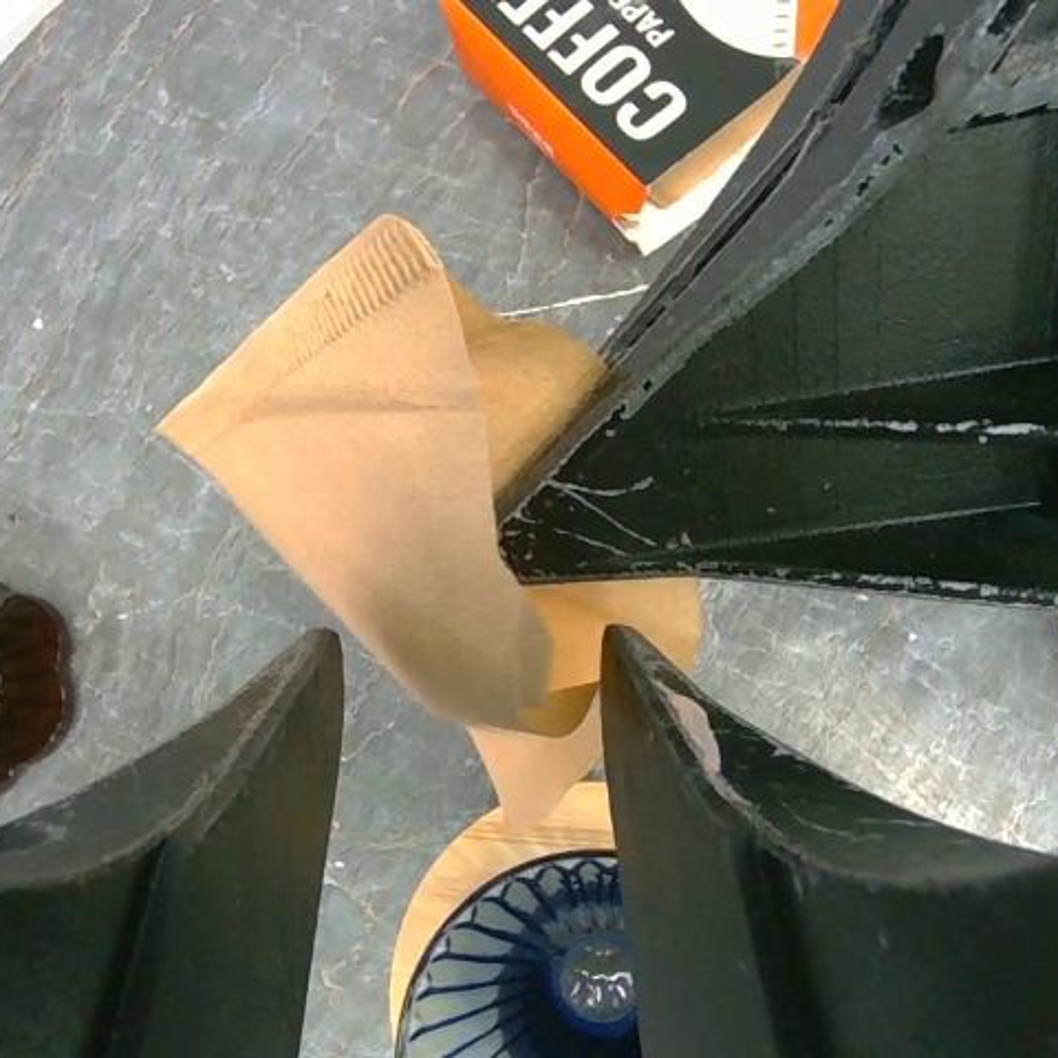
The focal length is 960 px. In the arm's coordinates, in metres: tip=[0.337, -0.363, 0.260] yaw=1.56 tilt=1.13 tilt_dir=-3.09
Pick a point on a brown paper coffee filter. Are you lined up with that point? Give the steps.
Brown paper coffee filter: pixel (369, 441)
Spot straight below the gripper: (467, 650)
Gap right in the picture ≈ -0.008 m
Gap up in the picture ≈ 0.024 m
Picture right, in the arm's axes = (cos(yaw), sin(yaw)) = (cos(1.56), sin(1.56)) = (0.011, 1.000)
Picture up, in the arm's axes = (-sin(yaw), cos(yaw)) = (-1.000, 0.011)
Move = gap right × picture right + gap up × picture up = -0.008 × (0.011, 1.000) + 0.024 × (-1.000, 0.011) = (-0.024, -0.008) m
New position = tip + move = (0.337, -0.363) + (-0.024, -0.008) = (0.313, -0.371) m
Distance to move = √((-0.024)² + (-0.008)²) = 0.025 m
Lined up (within 0.02 m)? 0.025 ≥ 0.02, so no
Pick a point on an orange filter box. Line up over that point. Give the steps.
Orange filter box: pixel (655, 78)
Spot straight below the gripper: (467, 650)
Gap right in the picture ≈ 0.049 m
Gap up in the picture ≈ 0.242 m
Picture right, in the arm's axes = (cos(yaw), sin(yaw)) = (cos(1.56), sin(1.56)) = (0.011, 1.000)
Picture up, in the arm's axes = (-sin(yaw), cos(yaw)) = (-1.000, 0.011)
Move = gap right × picture right + gap up × picture up = 0.049 × (0.011, 1.000) + 0.242 × (-1.000, 0.011) = (-0.241, 0.052) m
New position = tip + move = (0.337, -0.363) + (-0.241, 0.052) = (0.096, -0.311) m
Distance to move = √((-0.241)² + 0.052²) = 0.247 m
Lined up before moving (within 0.02 m)? 0.247 ≥ 0.02, so no
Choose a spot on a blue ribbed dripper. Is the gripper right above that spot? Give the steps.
Blue ribbed dripper: pixel (567, 981)
Spot straight below the gripper: (467, 650)
Gap right in the picture ≈ 0.005 m
Gap up in the picture ≈ -0.080 m
Picture right, in the arm's axes = (cos(yaw), sin(yaw)) = (cos(1.56), sin(1.56)) = (0.011, 1.000)
Picture up, in the arm's axes = (-sin(yaw), cos(yaw)) = (-1.000, 0.011)
Move = gap right × picture right + gap up × picture up = 0.005 × (0.011, 1.000) + (-0.080) × (-1.000, 0.011) = (0.080, 0.004) m
New position = tip + move = (0.337, -0.363) + (0.080, 0.004) = (0.417, -0.359) m
Distance to move = √(0.080² + 0.004²) = 0.080 m
Lined up (within 0.02 m)? 0.080 ≥ 0.02, so no
